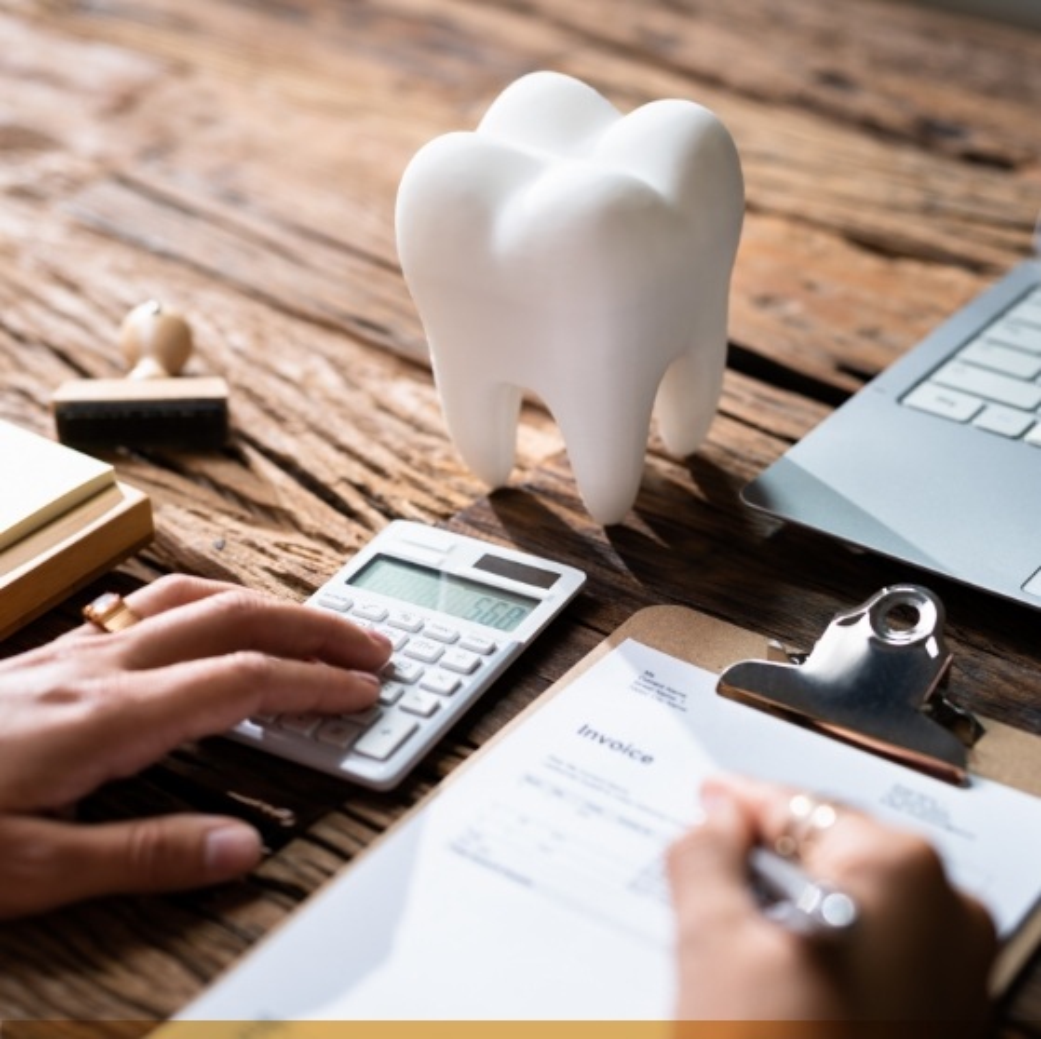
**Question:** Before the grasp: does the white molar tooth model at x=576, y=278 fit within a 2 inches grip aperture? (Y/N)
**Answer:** N

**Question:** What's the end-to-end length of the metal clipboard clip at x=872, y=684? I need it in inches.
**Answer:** 2.9

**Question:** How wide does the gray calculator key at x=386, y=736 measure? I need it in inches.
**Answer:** 0.4

